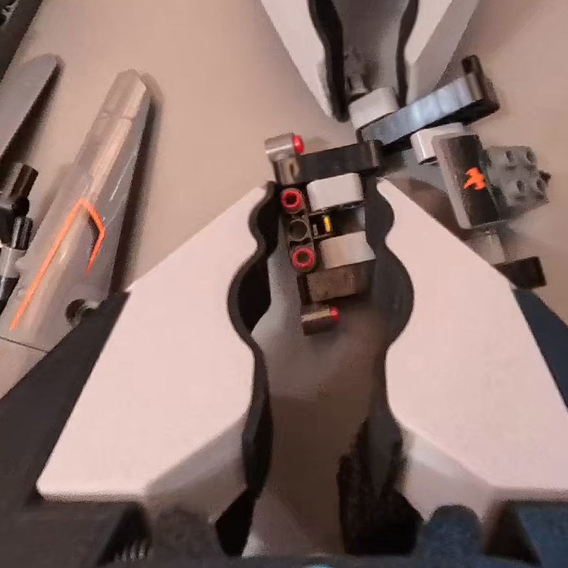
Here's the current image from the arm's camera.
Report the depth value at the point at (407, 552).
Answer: 0.140 meters.
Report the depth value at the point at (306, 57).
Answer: 0.133 meters.
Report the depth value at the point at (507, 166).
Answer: 0.122 meters.
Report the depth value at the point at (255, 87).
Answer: 0.160 meters.
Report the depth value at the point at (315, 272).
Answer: 0.139 meters.
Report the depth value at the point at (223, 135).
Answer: 0.160 meters.
